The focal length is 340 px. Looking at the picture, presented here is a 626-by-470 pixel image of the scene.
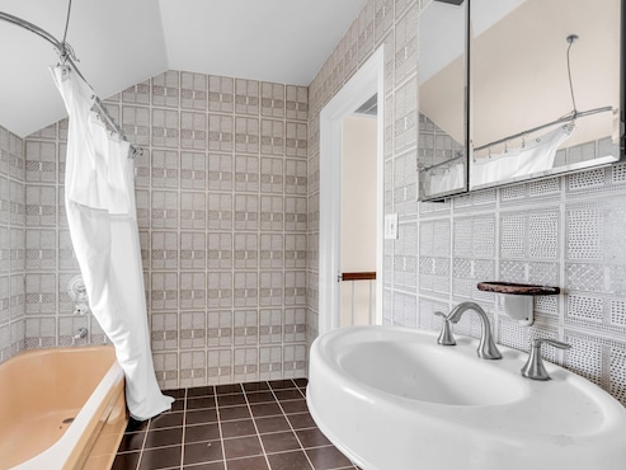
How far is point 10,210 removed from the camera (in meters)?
2.03

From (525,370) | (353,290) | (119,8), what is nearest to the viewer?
(525,370)

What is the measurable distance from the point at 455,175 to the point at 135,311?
1.89 meters

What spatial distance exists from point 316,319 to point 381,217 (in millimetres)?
1178

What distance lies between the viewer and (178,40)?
2176 mm

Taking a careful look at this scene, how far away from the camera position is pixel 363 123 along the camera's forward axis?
10.7 feet

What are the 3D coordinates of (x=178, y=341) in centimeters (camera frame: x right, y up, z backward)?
(-101, -80, -248)

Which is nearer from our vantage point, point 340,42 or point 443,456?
point 443,456

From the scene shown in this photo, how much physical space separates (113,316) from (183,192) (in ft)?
3.42

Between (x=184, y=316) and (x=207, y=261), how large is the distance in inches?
17.8

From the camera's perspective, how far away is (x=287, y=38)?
221cm

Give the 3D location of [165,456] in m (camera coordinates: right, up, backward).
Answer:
(-0.76, -1.15, -1.68)

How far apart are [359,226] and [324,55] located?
145 centimetres

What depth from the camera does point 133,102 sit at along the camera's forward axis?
2.45 metres

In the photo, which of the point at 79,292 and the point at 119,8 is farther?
the point at 79,292

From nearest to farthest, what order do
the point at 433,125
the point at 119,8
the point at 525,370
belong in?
the point at 525,370 < the point at 433,125 < the point at 119,8

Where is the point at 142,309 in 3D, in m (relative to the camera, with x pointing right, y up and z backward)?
(-1.08, -0.47, -2.09)

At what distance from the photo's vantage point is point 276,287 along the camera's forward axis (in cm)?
272

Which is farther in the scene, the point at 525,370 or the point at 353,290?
the point at 353,290

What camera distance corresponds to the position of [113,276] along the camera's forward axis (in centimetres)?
191

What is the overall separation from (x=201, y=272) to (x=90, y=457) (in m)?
1.41

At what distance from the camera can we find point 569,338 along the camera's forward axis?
0.84 m

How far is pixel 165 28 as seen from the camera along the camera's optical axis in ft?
6.74
